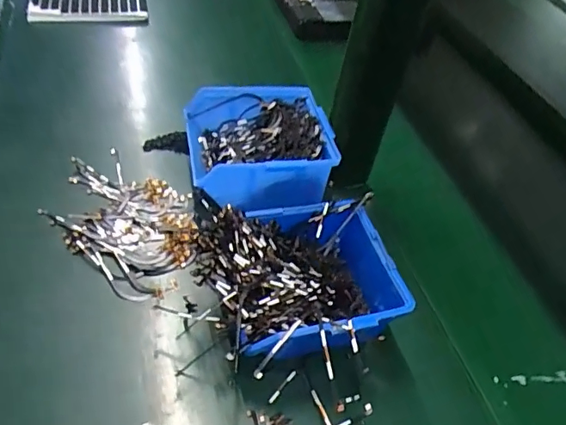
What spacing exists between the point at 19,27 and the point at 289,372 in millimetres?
628

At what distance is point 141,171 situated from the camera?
560 mm

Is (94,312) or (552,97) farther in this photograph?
(552,97)

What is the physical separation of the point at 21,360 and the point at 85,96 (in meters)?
0.441

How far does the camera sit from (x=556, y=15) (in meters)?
1.300

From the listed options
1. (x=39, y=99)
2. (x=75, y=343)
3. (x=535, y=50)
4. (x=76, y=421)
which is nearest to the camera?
(x=76, y=421)

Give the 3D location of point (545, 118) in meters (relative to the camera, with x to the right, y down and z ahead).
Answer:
(0.346, -0.124, 0.650)

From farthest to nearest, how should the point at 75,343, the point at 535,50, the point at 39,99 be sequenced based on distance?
the point at 535,50 > the point at 39,99 > the point at 75,343

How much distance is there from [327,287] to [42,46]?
0.601 meters

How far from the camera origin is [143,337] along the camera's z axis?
36.8 cm

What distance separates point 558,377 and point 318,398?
0.205m

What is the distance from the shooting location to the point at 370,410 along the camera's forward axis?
1.161ft

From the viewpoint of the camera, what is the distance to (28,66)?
741 mm

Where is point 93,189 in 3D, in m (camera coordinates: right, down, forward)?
(-0.179, -0.022, 0.467)

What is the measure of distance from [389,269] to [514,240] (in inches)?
18.02

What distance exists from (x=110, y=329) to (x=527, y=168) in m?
0.585

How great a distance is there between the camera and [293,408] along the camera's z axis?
349 millimetres

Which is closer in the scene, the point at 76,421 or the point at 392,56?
the point at 76,421

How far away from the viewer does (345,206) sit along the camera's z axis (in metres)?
0.411

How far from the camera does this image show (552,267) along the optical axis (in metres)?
0.743

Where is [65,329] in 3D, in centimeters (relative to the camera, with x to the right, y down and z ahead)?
(-16.6, 9.0, 37.7)

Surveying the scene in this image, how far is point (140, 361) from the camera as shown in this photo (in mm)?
355

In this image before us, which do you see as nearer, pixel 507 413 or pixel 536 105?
pixel 507 413
